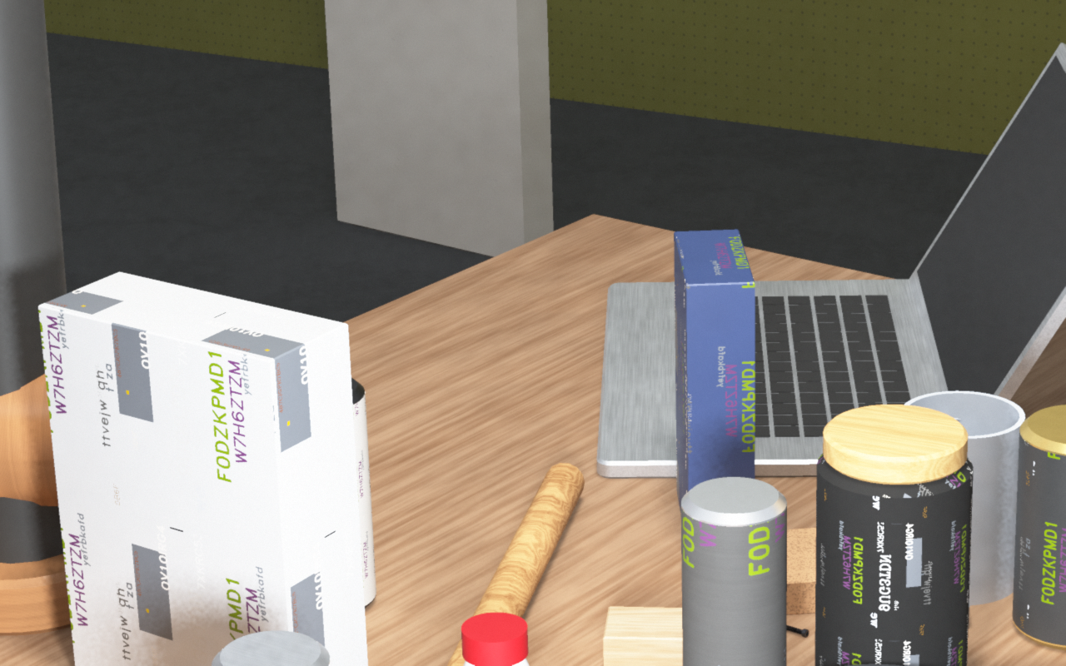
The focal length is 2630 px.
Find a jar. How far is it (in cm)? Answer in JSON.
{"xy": [893, 539], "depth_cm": 132.1}
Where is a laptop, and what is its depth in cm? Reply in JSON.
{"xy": [870, 325], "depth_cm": 187.9}
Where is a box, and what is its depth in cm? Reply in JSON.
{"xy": [714, 358], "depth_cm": 151.1}
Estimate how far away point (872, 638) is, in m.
1.34
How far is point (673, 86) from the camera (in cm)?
477.6
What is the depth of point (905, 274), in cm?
394.5
